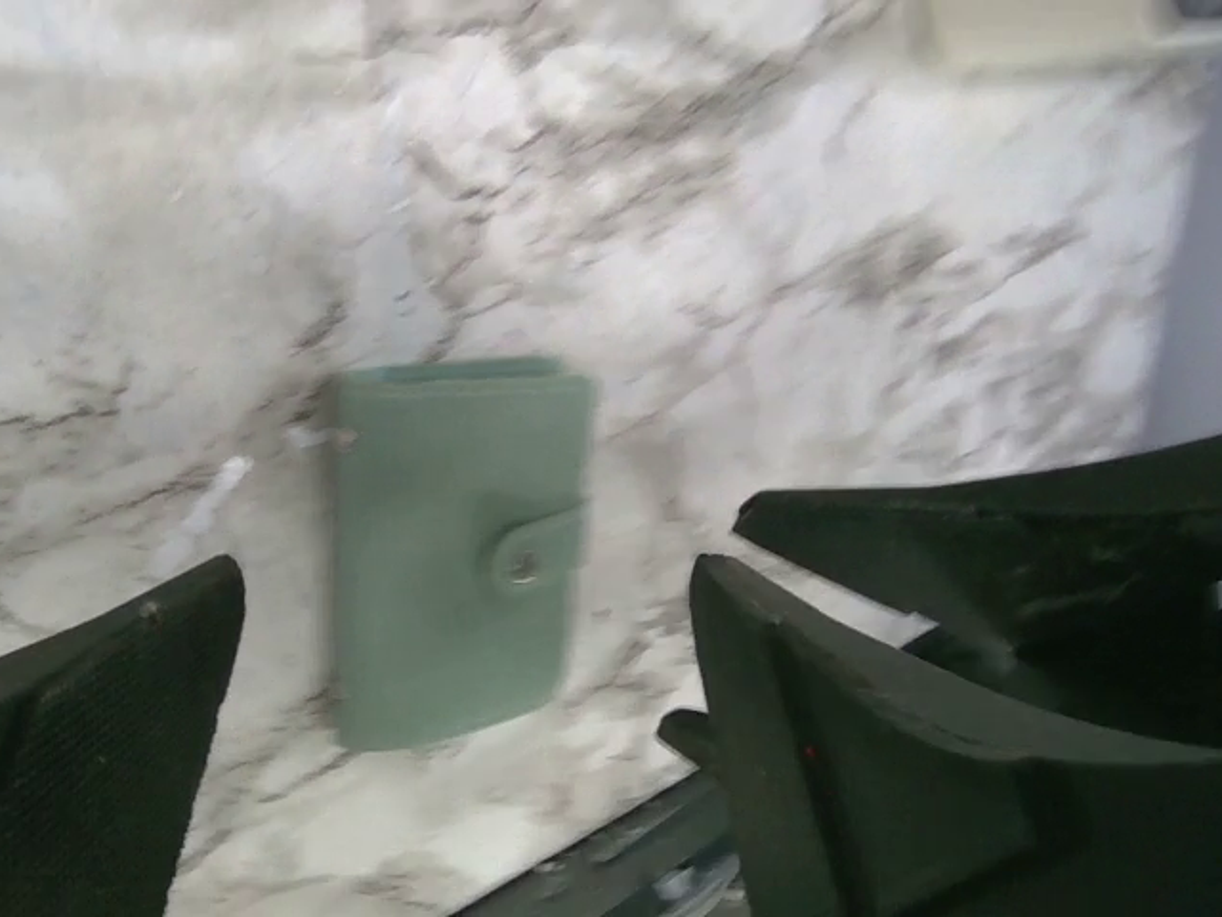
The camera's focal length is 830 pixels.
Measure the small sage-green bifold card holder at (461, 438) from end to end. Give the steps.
Real size ≈ 11.2 cm
Opposite edges: (460, 733), (464, 363)
Size in the image = √((464 − 460)² + (733 − 363)²) = 370 px
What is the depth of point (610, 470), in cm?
28.1
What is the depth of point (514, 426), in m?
0.24
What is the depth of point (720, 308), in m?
0.29
